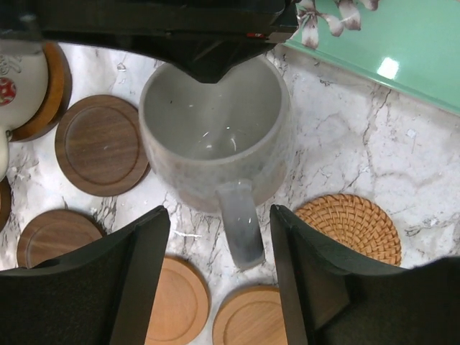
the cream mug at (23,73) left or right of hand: left
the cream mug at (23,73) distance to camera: 8.3 inches
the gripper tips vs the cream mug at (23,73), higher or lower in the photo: lower
